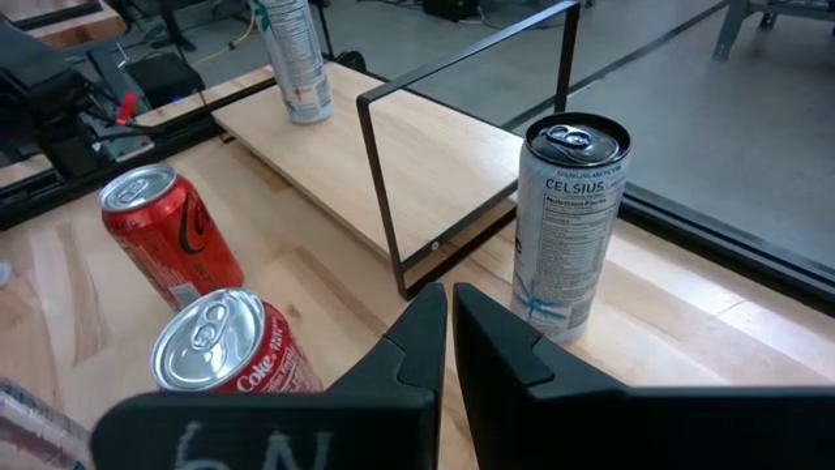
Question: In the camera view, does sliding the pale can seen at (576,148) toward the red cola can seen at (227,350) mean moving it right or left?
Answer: left

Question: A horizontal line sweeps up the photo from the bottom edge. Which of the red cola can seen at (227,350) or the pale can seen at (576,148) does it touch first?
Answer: the red cola can

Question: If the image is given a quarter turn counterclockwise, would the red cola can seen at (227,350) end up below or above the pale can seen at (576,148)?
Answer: below

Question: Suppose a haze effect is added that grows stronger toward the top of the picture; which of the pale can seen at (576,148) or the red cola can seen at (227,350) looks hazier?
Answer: the pale can

